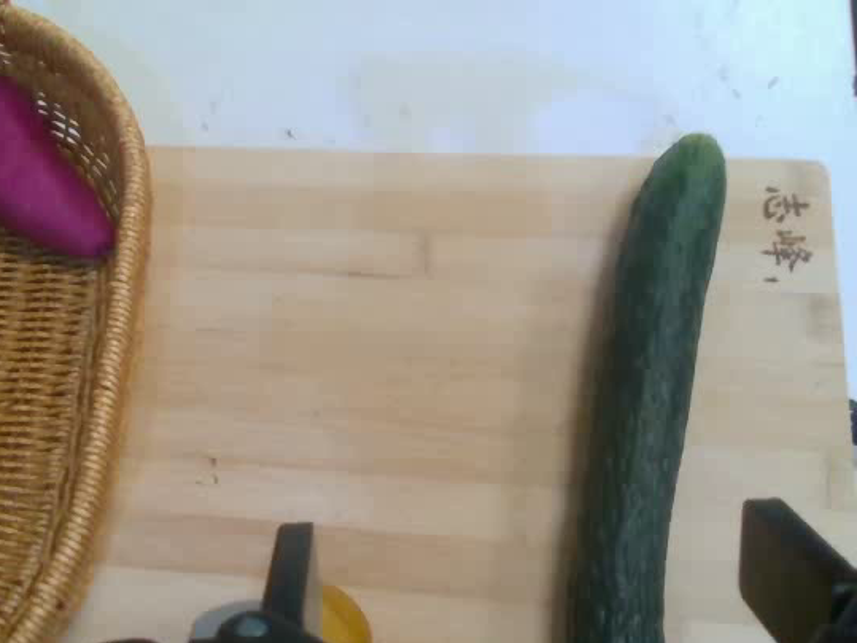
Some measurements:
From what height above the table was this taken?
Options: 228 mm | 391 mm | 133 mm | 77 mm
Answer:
391 mm
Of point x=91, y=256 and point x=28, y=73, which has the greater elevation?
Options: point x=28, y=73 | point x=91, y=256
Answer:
point x=28, y=73
